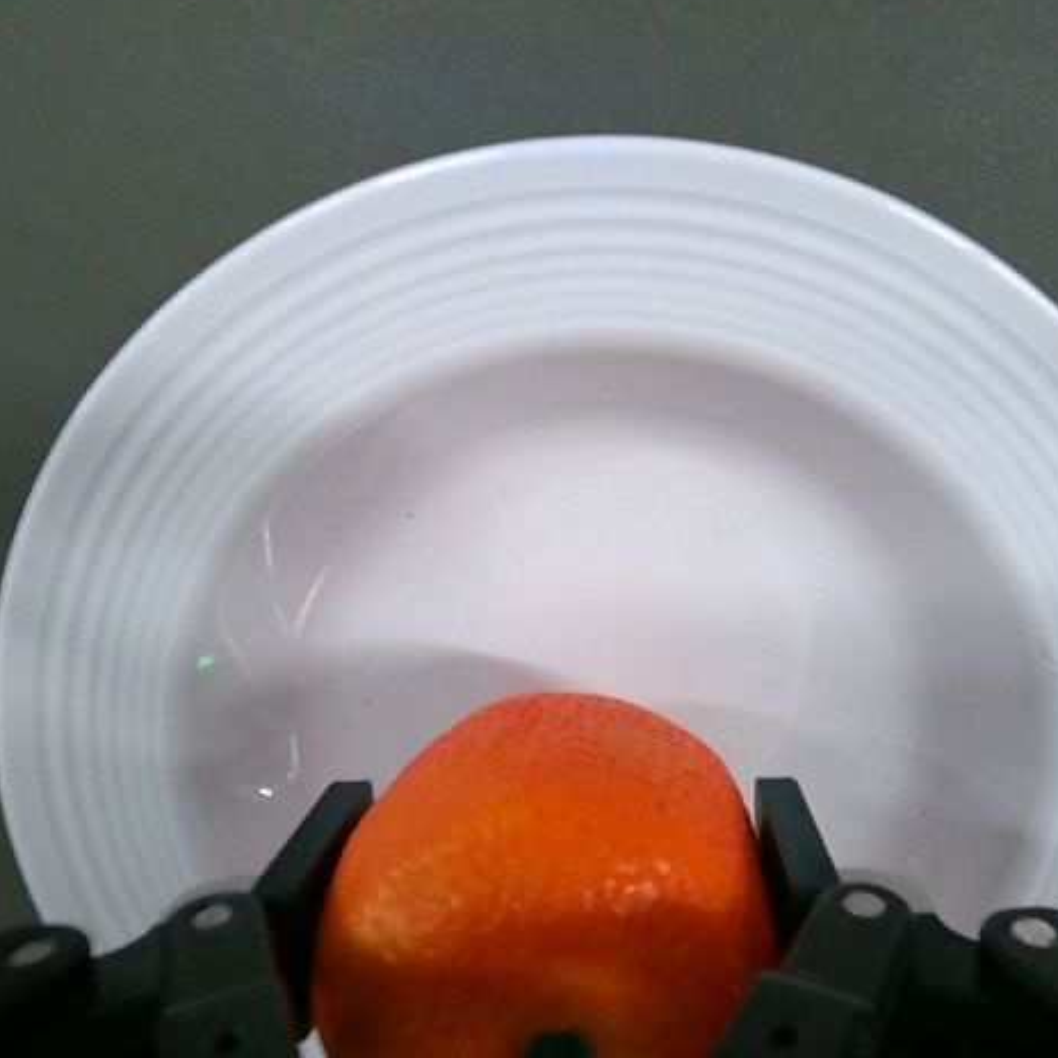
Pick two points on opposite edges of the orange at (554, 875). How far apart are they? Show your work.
Actual span: about 5.9 cm
Opposite edges: (334, 875), (760, 875)
Span in pixels = 760 - 334 = 426 px
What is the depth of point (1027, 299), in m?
0.14
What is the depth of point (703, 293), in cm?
14.2
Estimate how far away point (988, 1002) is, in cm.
10.1
